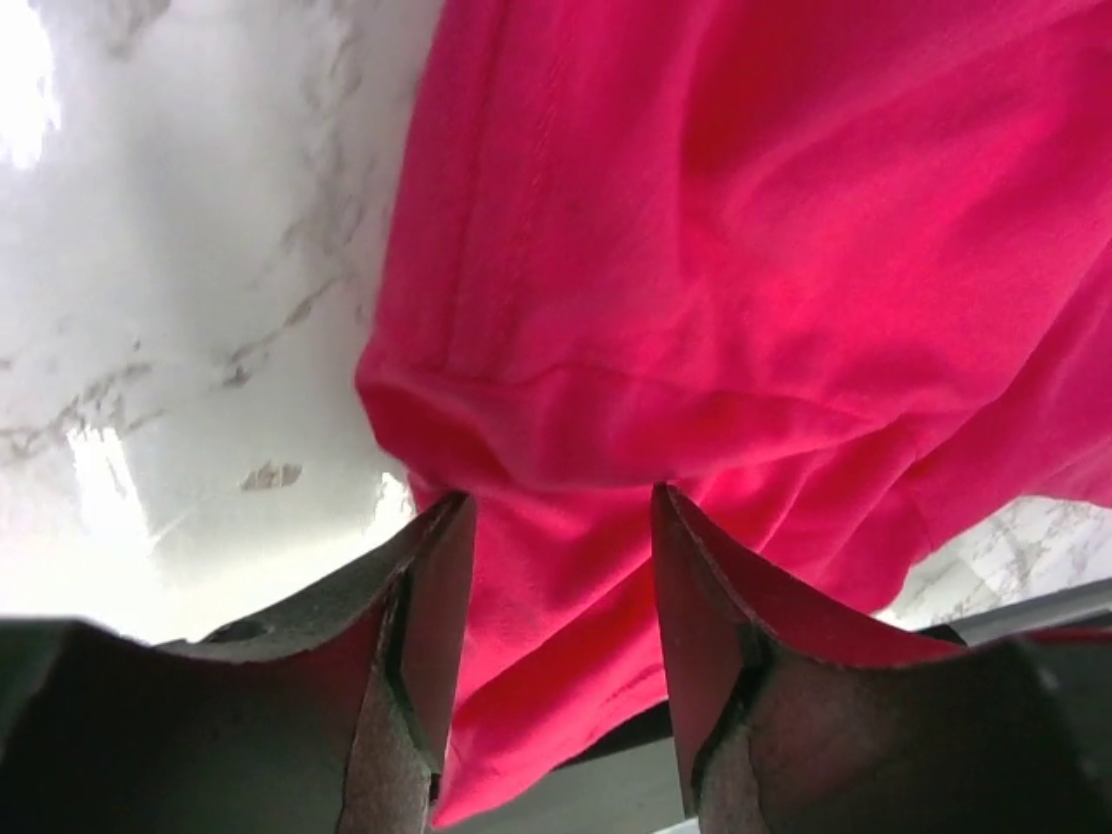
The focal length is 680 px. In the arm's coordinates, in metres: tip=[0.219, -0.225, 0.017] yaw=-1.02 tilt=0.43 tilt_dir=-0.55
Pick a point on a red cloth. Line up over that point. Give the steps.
Red cloth: at (770, 256)
Going straight down, the gripper lands at: (558, 504)
Offset right in the image ≈ 0.044 m
Offset up in the image ≈ 0.051 m
Image right, in the arm's axes = (cos(yaw), sin(yaw)) = (cos(-1.02), sin(-1.02)) = (0.523, -0.852)
Image up, in the arm's axes = (-sin(yaw), cos(yaw)) = (0.852, 0.523)
Move = offset right · image right + offset up · image up = 0.044 · (0.523, -0.852) + 0.051 · (0.852, 0.523) = (0.066, -0.011) m
Target = tip + move = (0.219, -0.225) + (0.066, -0.011) = (0.285, -0.236) m
Length of the move = √(0.066² + (-0.011)²) = 0.067 m
Already lined up (within 0.02 m)? 0.067 ≥ 0.02, so no
